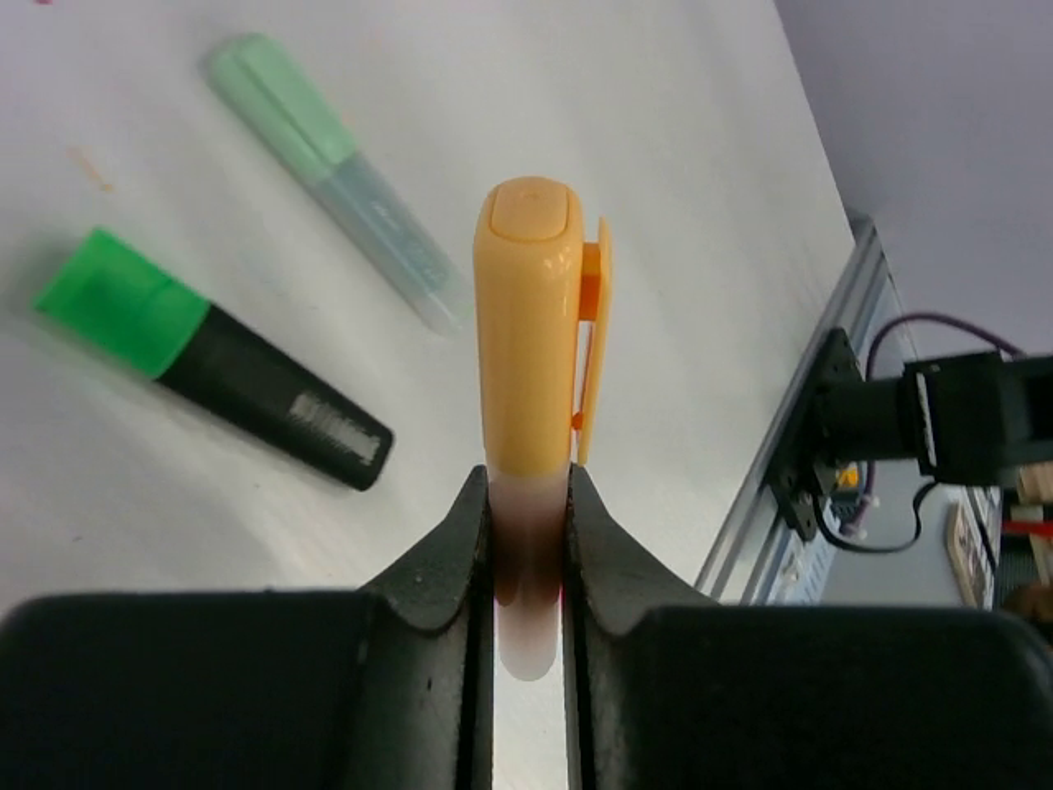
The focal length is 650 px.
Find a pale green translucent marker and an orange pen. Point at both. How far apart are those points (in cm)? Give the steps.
Pale green translucent marker: at (260, 83), depth ~ 19.6 cm
Orange pen: at (543, 278), depth ~ 8.0 cm
Offset in the image plane ~ 11.8 cm
Depth offset = 19.6 - 8.0 = 11.6 cm
Straight-line distance = sqrt(offset in the image plane**2 + depth offset**2) = sqrt(11.8**2 + 11.6**2) = 16.5 cm
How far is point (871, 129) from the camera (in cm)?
63.6
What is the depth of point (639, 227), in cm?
36.4
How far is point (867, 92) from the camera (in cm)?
61.9
